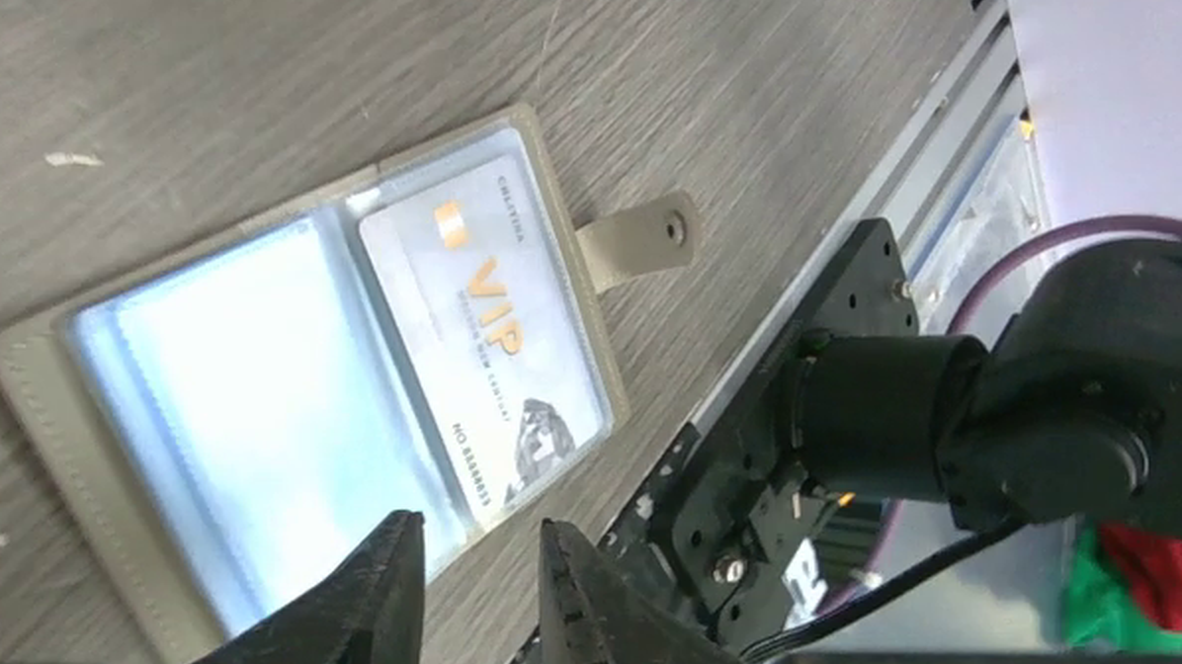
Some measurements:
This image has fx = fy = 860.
wondering how long the white VIP card at column 465, row 261 is
8.7 centimeters

Distance of the white VIP card at column 465, row 261 from the lens?
22.4 centimeters

